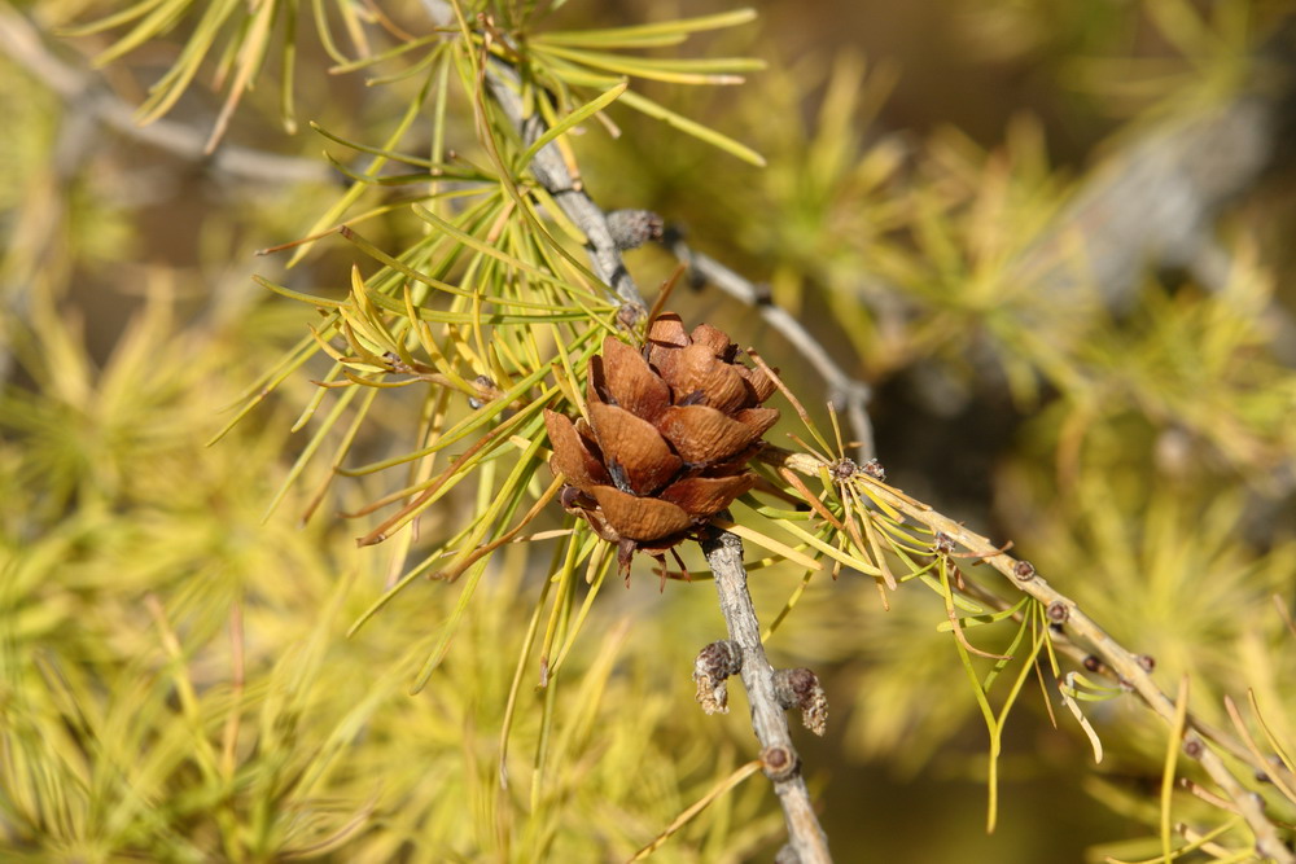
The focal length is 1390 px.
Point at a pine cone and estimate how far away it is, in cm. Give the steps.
Location: (661, 435)
Endpoints: (596, 529), (729, 342)
Span in pixels = √((729 − 596)² + (529 − 342)²) = 229 px
Real span ≈ 2.2 cm
Depth = focal length × real span / span in pixels = 1390 × 2.2 / 229 = 13.4 cm
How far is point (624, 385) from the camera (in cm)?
13.4
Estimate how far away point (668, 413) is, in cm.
13.3
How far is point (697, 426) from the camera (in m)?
0.131
